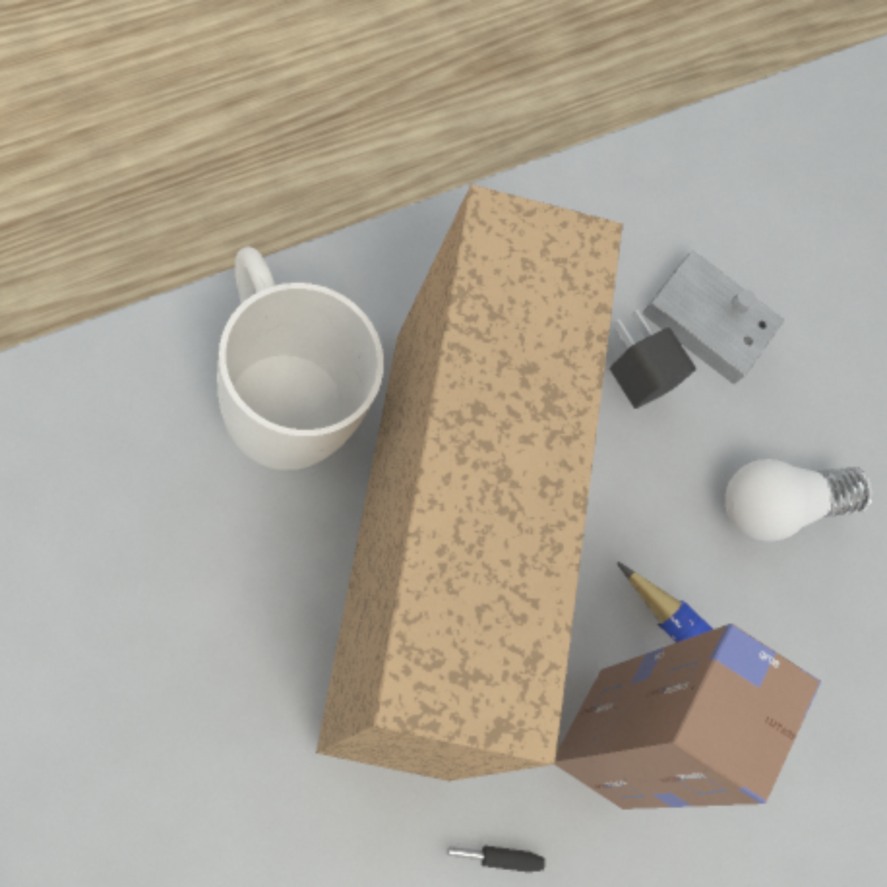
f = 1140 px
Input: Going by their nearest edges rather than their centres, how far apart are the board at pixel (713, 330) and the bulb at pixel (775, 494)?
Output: 2.1 inches.
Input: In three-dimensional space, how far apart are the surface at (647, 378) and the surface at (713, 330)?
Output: 2.6 inches.
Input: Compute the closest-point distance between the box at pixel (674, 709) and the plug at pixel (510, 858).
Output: 1.7 inches.
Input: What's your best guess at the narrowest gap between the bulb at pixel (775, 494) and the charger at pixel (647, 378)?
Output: 2.2 inches.
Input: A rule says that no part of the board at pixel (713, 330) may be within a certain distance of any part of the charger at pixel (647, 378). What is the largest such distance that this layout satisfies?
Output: 0.7 inches.
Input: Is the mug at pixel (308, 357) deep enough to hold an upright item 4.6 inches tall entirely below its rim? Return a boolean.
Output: False
